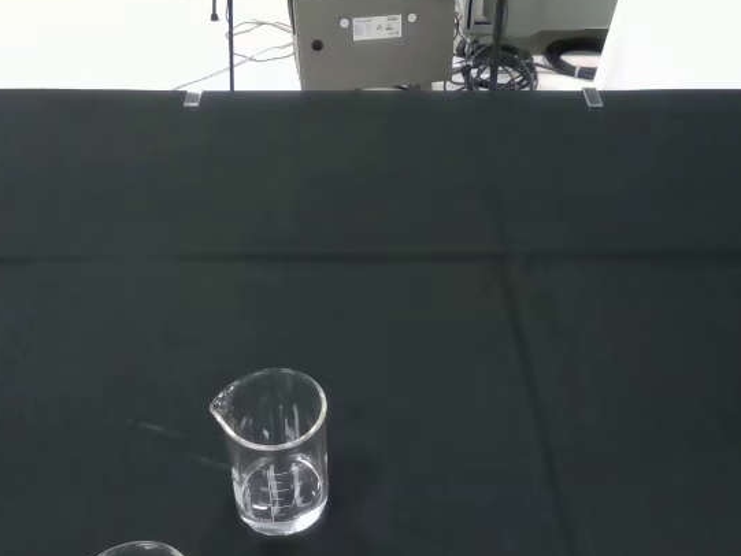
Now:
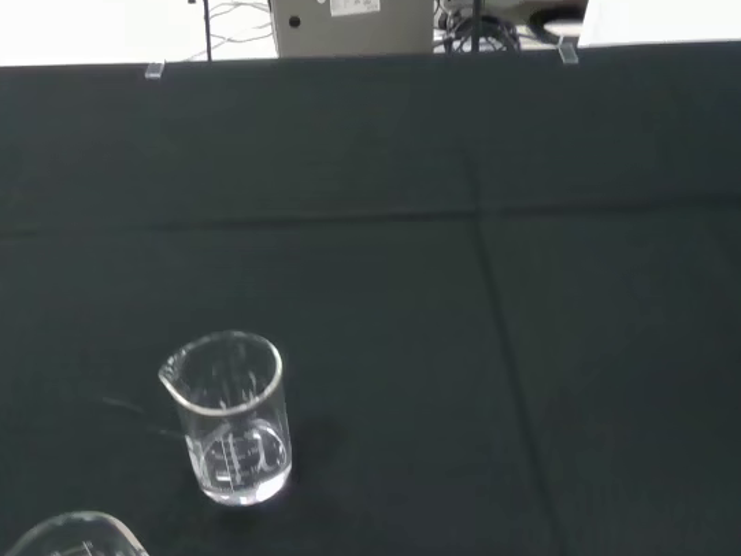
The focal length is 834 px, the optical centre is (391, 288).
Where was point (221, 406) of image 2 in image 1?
[266, 439]
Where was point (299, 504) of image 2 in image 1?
[335, 536]
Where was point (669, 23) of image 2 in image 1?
[686, 62]
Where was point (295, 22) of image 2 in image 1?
[317, 46]
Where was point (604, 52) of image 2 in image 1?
[628, 97]
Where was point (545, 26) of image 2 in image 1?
[562, 57]
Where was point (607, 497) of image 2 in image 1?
[630, 541]
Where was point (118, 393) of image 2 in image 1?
[162, 420]
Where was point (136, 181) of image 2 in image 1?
[177, 211]
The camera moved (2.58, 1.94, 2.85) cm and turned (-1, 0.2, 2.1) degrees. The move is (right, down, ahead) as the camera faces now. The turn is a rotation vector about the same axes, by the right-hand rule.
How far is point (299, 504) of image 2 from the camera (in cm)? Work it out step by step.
In image 1: (335, 536)
Lens distortion: small
With the camera's turn undone = (335, 536) rotated by (1, -0.2, -2.1) degrees = (341, 522)
Parallax in x = 341 − 299 = 42 px
Pixels from centre = 341 − 391 = -50 px
Depth = (focal length × move right − pixels from centre × move ahead) ÷ parallax = (834 × 2.58 − (-50) × 2.85) ÷ 42 = (2151.72 − (-142.5)) ÷ 42 = 2294.22 ÷ 42 = 54.6 cm
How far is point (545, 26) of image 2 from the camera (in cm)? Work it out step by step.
In image 1: (562, 57)
Lens distortion: small
With the camera's turn undone = (562, 57) rotated by (1, -0.2, -2.1) degrees = (551, 35)
Parallax in y = 35 − 26 = 9 px, too small to triangulate
Estimated depth ≈ 301.4 cm
